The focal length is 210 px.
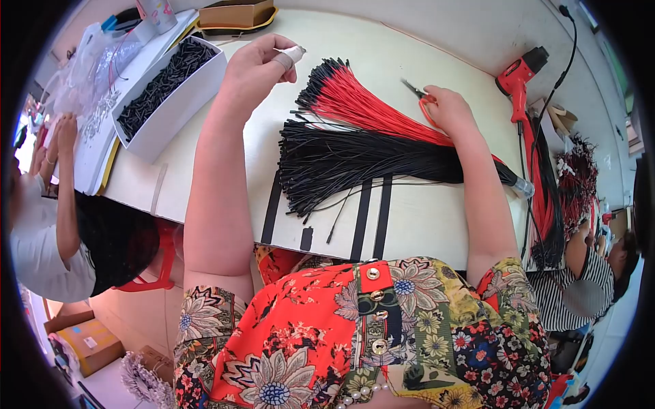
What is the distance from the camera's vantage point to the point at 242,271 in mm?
257

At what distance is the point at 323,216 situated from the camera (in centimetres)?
29.4

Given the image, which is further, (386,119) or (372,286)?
(386,119)

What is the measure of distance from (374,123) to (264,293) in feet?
0.97

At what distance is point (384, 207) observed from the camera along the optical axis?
1.024 feet

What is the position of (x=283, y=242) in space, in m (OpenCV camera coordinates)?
(-0.065, 0.051, 0.283)

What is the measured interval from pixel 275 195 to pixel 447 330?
272 mm

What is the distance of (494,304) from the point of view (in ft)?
0.56

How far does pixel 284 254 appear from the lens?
468 millimetres

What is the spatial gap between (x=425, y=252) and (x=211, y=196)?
312mm

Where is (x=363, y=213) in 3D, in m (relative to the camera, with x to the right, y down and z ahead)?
(0.048, 0.011, 0.305)

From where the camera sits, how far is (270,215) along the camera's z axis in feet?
0.94

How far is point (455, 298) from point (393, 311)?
0.07 m

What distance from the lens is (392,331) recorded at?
154 mm

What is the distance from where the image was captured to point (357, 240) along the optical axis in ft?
0.97

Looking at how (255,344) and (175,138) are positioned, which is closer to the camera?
(255,344)

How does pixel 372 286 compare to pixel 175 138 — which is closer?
pixel 372 286

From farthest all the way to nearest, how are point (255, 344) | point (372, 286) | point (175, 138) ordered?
point (175, 138), point (372, 286), point (255, 344)

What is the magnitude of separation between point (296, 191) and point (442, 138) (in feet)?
0.88

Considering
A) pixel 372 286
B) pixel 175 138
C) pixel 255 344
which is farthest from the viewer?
pixel 175 138

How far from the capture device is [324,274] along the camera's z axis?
23.5 cm

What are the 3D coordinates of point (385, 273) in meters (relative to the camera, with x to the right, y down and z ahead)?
(0.062, 0.076, 0.223)

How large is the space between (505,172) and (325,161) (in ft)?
1.23
